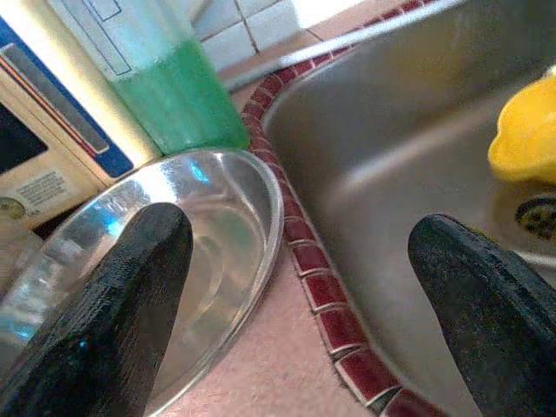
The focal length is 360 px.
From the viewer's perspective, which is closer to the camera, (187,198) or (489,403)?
(489,403)

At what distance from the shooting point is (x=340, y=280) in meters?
0.169

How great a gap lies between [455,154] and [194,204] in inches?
11.36

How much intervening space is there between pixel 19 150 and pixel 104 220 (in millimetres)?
65

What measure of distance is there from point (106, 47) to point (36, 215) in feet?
0.419

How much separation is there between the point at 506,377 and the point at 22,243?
26.1cm

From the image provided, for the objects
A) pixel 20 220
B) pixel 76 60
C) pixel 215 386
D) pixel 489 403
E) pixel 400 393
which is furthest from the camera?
pixel 20 220

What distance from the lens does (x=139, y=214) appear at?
0.297ft

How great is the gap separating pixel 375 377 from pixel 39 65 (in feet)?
0.726

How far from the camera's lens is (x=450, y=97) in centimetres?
36.8

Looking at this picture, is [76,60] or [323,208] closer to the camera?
[76,60]

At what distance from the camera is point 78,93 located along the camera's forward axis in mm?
199

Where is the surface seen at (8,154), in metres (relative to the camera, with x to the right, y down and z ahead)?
(-0.163, -0.033, 0.208)

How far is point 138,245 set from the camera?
7.6 cm

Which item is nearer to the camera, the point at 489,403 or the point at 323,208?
the point at 489,403

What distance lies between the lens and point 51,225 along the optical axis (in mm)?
245

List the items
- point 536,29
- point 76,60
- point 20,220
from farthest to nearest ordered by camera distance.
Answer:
point 536,29 > point 20,220 > point 76,60

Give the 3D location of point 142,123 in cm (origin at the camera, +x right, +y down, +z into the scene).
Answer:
(-8.8, -5.4, 22.0)

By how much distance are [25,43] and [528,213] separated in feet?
1.259

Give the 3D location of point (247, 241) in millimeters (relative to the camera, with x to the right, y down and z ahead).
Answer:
(-18, 18, 190)

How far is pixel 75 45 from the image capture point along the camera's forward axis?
0.186 meters

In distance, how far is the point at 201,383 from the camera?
0.470ft

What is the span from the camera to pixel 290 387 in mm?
129
